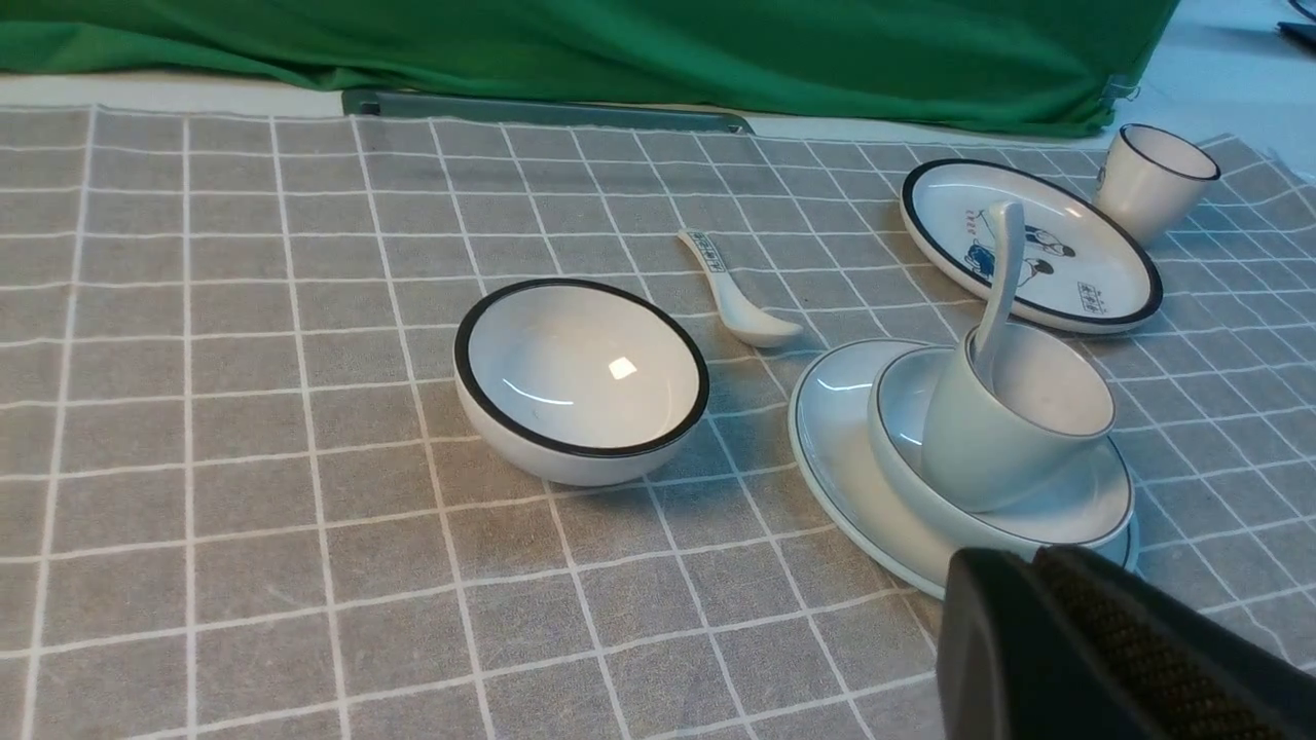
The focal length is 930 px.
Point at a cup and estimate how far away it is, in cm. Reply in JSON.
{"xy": [1008, 433], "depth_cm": 40.7}
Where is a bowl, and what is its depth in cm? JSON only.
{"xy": [582, 371], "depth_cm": 44.5}
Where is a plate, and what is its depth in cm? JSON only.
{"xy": [1090, 281], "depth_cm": 67.2}
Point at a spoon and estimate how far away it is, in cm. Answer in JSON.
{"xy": [1008, 212], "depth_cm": 40.7}
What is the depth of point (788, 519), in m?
0.45
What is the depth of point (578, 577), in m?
0.39
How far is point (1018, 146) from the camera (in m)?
0.82
